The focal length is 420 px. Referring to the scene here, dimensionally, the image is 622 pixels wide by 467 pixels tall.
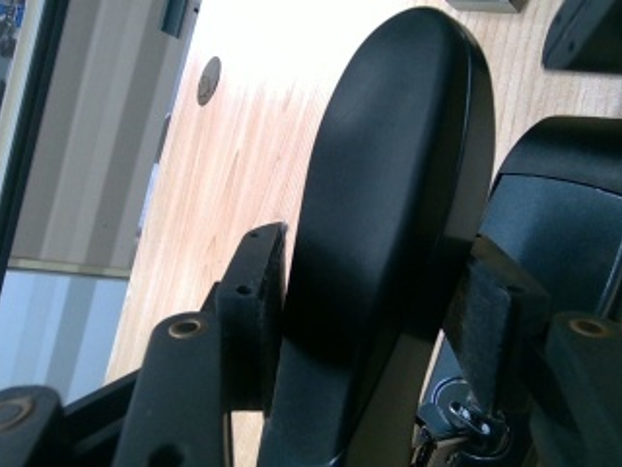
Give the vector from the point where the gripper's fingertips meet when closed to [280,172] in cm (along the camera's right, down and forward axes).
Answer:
(-3.2, -4.8, 17.5)

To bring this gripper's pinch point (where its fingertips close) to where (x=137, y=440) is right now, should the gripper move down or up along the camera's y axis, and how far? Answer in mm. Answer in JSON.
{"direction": "down", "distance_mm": 17}

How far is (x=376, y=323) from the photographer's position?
6.7cm

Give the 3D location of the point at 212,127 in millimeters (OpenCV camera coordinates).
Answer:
(-90, -97, 386)

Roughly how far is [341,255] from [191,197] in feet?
1.13

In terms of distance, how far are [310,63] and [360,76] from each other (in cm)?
22.4

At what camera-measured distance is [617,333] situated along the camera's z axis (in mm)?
64

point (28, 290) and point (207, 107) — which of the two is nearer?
point (207, 107)

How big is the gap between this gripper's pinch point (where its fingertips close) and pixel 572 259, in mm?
71

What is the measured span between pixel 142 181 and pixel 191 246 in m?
1.14

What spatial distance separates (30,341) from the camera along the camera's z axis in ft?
4.06

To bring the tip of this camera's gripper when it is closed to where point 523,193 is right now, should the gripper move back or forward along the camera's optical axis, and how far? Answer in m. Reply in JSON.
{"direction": "forward", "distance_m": 0.030}

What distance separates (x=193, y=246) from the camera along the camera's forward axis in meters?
0.38

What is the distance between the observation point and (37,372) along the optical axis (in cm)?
126.4

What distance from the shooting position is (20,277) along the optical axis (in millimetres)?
1193

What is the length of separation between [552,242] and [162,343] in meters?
0.12

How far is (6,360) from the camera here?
3.963ft

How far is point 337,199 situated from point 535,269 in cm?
9.4

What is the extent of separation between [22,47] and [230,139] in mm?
1084

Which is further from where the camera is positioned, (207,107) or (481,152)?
(207,107)

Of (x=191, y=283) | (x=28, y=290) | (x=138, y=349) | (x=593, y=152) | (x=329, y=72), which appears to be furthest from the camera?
(x=28, y=290)

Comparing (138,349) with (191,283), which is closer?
(191,283)

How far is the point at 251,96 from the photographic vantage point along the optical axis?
0.34 metres

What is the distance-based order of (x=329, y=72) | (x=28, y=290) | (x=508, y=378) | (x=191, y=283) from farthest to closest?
(x=28, y=290), (x=191, y=283), (x=329, y=72), (x=508, y=378)

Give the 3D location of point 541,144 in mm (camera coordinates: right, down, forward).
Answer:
(79, -30, 142)

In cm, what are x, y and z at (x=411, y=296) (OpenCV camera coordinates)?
(1.6, 1.0, 6.7)

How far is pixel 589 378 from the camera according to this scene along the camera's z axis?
0.178 feet
